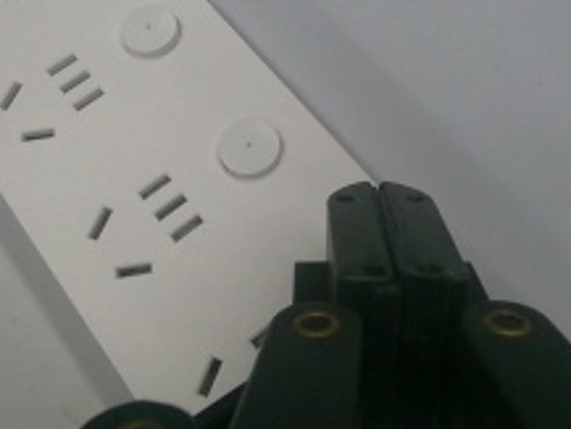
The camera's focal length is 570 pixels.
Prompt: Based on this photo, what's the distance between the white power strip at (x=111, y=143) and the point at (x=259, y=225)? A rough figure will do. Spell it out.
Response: forty millimetres

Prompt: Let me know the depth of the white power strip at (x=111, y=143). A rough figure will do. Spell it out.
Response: one hundred thirty-four millimetres

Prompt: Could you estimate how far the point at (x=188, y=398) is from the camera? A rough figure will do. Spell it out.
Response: one hundred fourteen millimetres

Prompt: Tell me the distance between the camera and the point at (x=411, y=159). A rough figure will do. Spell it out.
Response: one hundred sixty-two millimetres

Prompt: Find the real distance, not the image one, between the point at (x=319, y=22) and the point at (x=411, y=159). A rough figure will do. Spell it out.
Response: fifty-four millimetres

